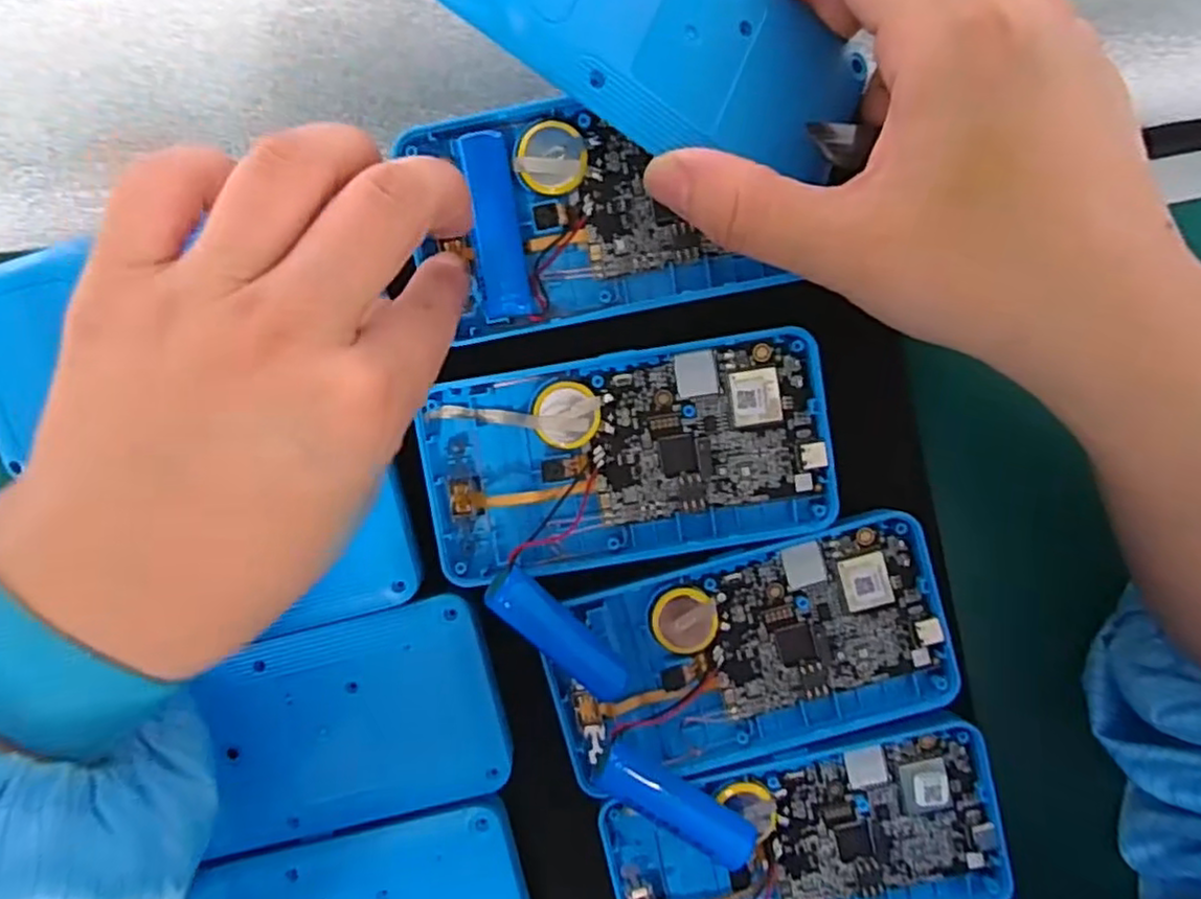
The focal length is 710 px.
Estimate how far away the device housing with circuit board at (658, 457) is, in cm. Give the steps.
Edge pixels: (425, 486), (829, 422)
Physical span ~ 12.5 cm
Span in the image = sqrt((829 - 425)**2 + (486 - 422)**2) = 409 px
Distance from the camera = focal length * physical span / span in the image = 710 * 12.5 / 409 = 21.7 cm
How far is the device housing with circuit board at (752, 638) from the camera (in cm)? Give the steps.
Edge pixels: (555, 709), (942, 601)
Physical span ~ 12.6 cm
Span in the image = sqrt((942 - 555)**2 + (709 - 601)**2) = 402 px
Distance from the camera = focal length * physical span / span in the image = 710 * 12.6 / 402 = 22.3 cm
